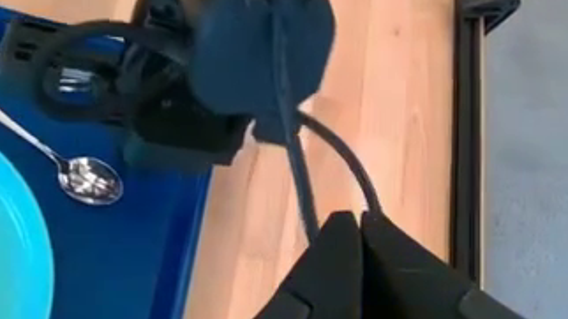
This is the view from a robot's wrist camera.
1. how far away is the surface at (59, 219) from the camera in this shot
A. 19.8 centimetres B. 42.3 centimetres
B
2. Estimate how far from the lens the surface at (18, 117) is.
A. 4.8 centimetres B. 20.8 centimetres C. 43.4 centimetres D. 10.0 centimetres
C
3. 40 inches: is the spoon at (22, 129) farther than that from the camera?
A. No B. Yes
A
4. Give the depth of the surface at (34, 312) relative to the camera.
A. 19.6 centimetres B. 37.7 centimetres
B
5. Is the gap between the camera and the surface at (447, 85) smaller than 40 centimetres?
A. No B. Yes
A
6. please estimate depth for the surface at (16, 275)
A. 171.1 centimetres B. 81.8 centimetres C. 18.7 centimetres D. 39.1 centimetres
D
